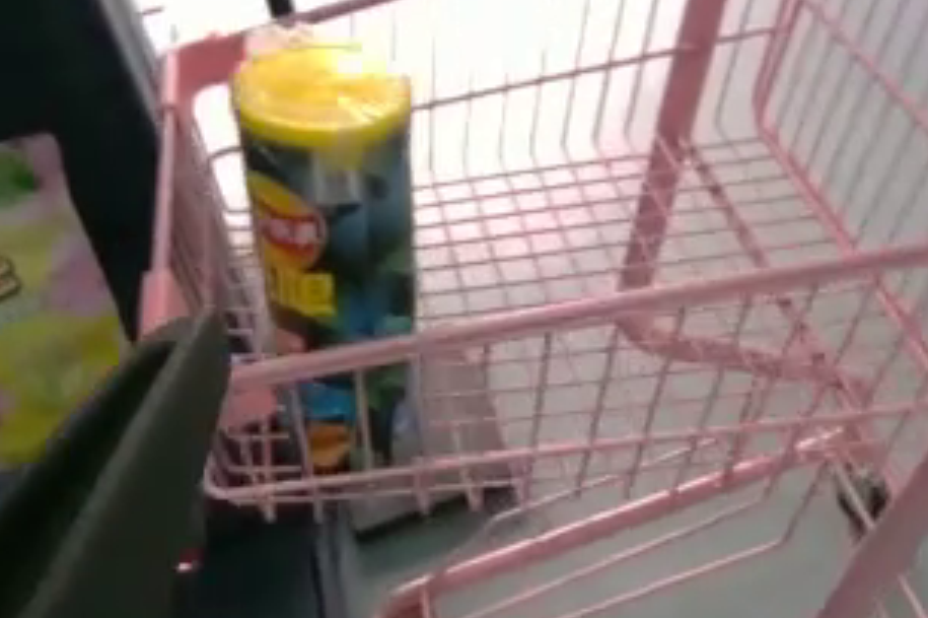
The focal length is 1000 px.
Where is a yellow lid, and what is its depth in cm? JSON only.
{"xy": [320, 101], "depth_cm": 36.6}
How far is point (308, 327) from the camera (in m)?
0.424
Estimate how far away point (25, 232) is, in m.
0.579
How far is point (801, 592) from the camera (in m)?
1.126
